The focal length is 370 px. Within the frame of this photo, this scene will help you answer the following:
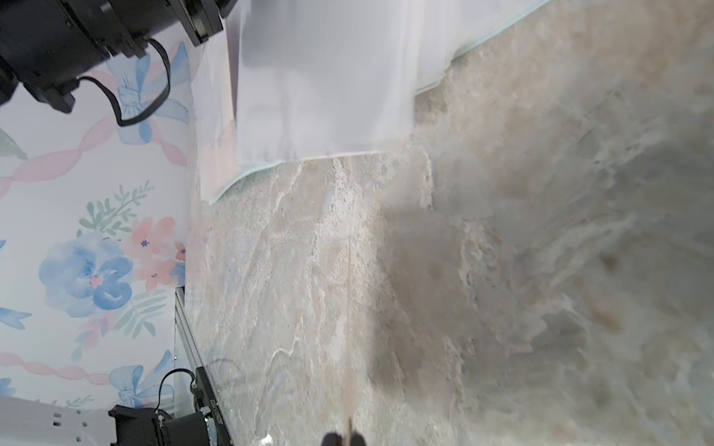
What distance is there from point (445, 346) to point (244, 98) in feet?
0.938

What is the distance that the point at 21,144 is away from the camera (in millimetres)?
526

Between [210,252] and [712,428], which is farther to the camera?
[210,252]

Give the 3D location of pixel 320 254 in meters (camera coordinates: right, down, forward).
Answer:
(-0.027, 0.022, 0.262)

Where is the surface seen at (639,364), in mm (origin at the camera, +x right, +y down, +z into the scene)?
(85, 40, 111)

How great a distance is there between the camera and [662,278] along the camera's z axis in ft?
0.350

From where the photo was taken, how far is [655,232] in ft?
0.355

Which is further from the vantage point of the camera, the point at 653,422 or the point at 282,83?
the point at 282,83

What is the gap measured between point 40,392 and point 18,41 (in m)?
0.695

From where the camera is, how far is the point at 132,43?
255mm

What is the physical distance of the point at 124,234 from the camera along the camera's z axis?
2.116 ft

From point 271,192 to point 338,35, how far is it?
5.55 inches

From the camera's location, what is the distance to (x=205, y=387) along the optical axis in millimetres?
540

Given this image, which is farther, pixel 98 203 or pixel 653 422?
pixel 98 203

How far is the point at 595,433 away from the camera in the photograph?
12.0cm

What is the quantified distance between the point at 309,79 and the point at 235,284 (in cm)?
24.7

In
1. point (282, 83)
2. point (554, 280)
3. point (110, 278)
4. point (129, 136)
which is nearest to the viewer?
point (554, 280)

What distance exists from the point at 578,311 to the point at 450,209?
2.50 inches

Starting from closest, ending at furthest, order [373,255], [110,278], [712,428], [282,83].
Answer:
1. [712,428]
2. [373,255]
3. [282,83]
4. [110,278]

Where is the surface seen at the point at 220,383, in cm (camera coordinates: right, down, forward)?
(-19.0, 20.8, 49.6)

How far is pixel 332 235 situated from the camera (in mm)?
248

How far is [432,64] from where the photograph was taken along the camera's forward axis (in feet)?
0.568

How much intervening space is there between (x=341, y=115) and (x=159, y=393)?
789 millimetres
